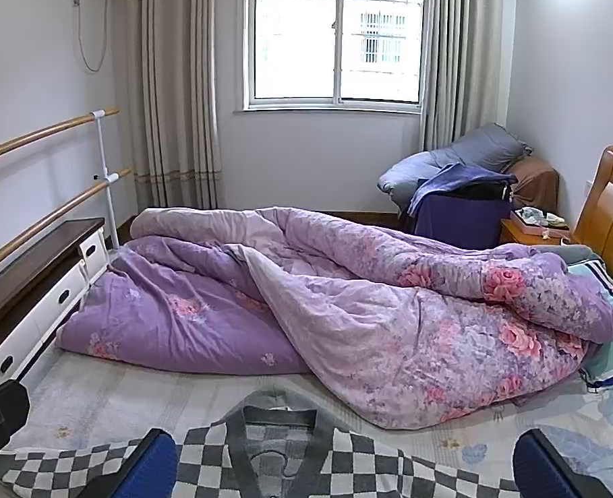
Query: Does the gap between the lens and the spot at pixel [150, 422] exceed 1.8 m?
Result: no
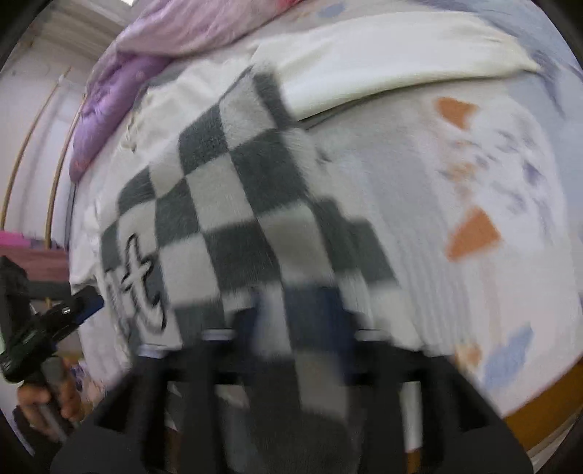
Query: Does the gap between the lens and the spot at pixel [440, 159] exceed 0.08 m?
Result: yes
